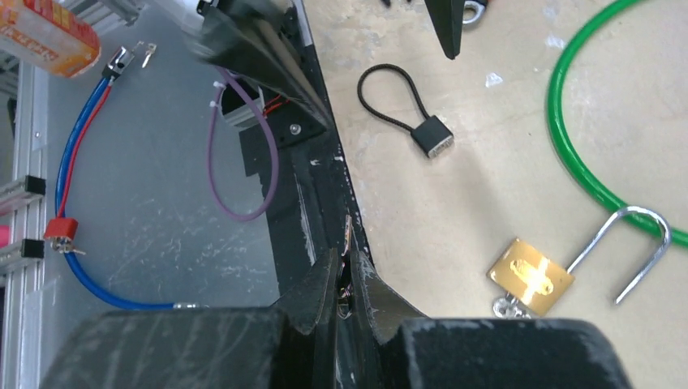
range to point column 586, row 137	13.0 in
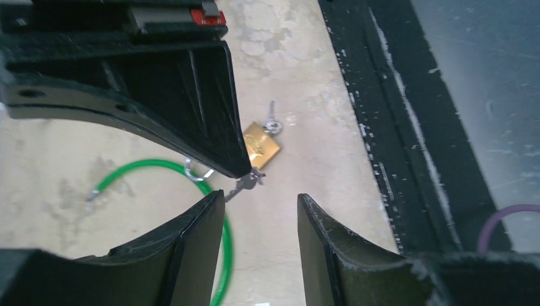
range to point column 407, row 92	13.5 in
